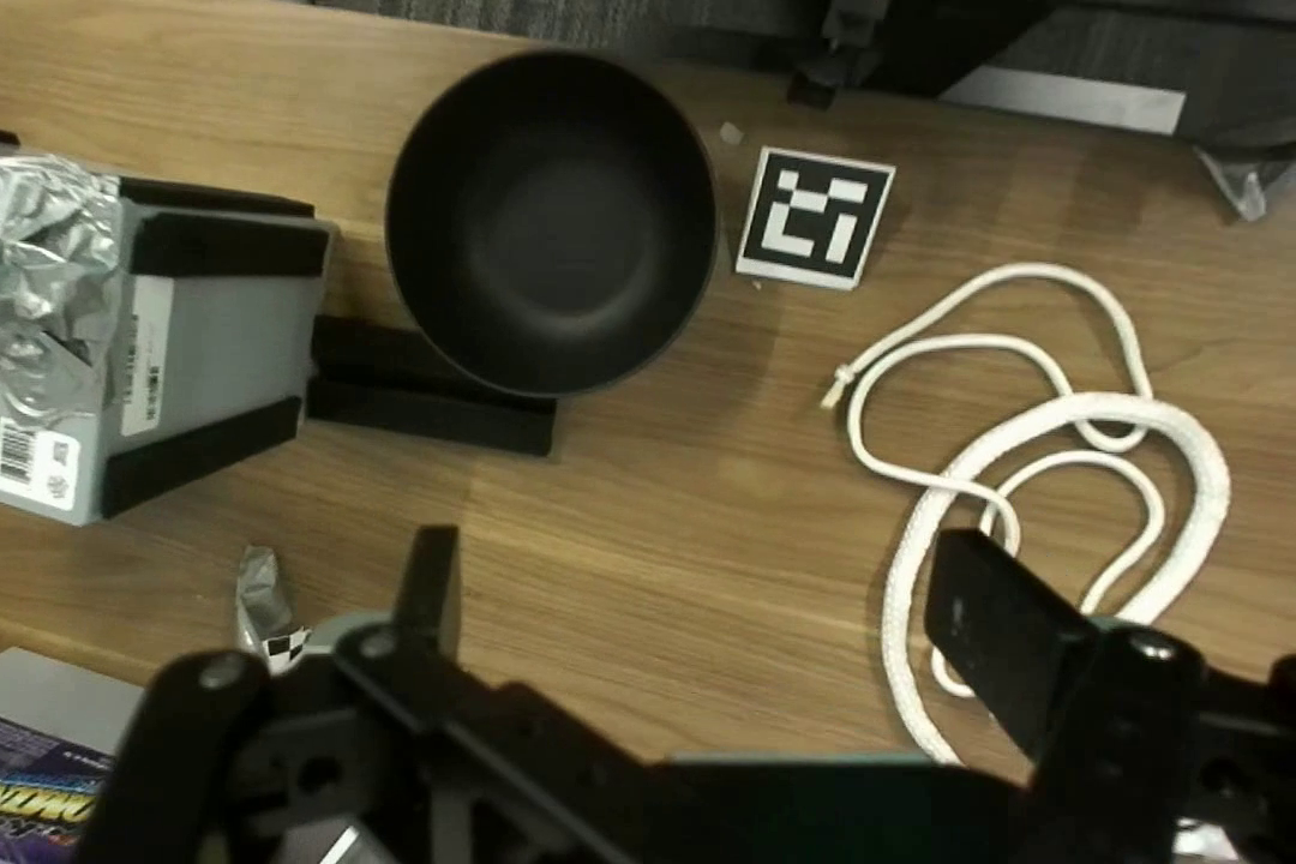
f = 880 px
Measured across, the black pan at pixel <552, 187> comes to 16.9 cm.
